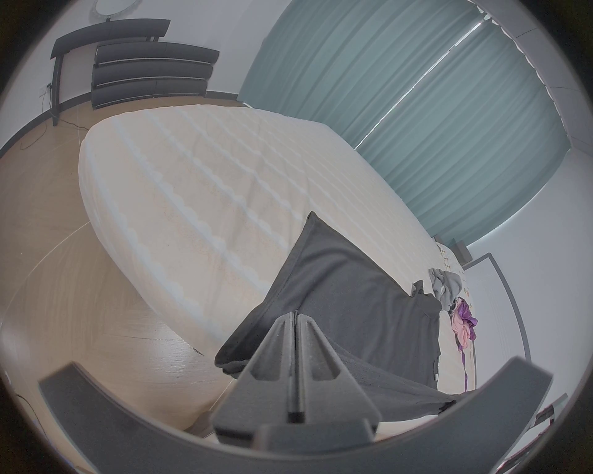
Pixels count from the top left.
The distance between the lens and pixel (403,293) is 375 millimetres.
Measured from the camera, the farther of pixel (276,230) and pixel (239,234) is pixel (276,230).
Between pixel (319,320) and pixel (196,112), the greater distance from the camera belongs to pixel (196,112).
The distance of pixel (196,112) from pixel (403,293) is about 742 millimetres.
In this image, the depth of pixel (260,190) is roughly 288 millimetres.
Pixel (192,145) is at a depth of 252 millimetres.
